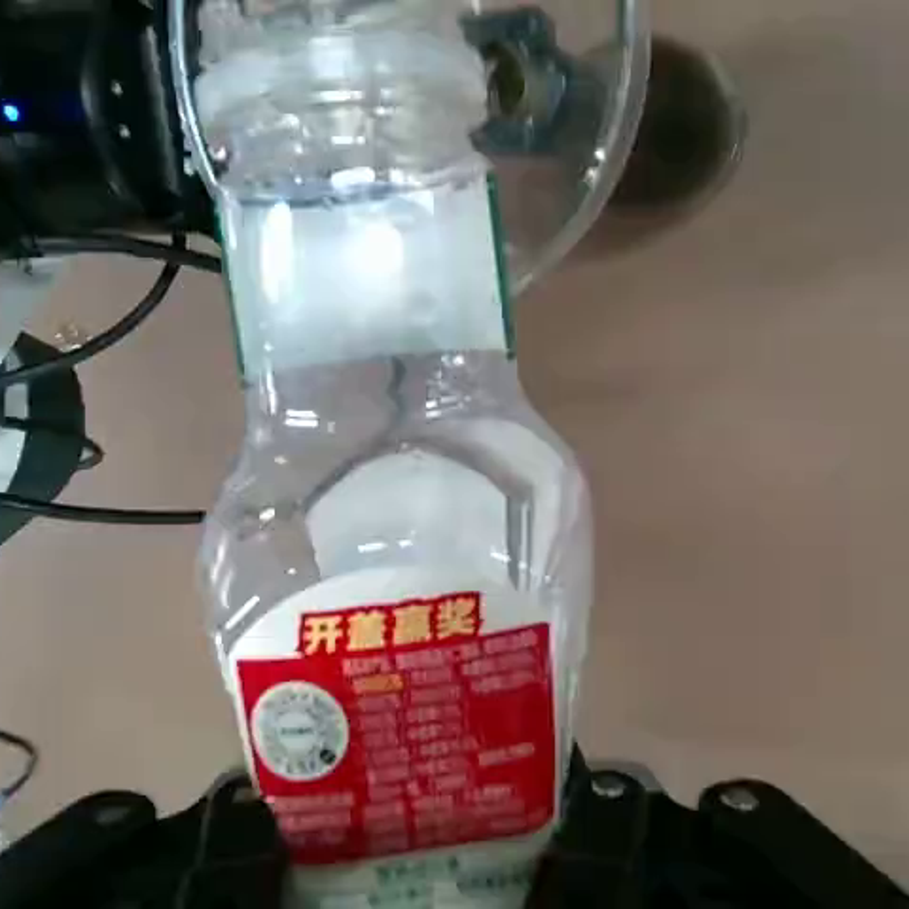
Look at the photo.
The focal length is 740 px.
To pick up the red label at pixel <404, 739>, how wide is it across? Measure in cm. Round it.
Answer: 4 centimetres or so.
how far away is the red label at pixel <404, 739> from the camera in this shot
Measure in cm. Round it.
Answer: Approximately 9 centimetres.
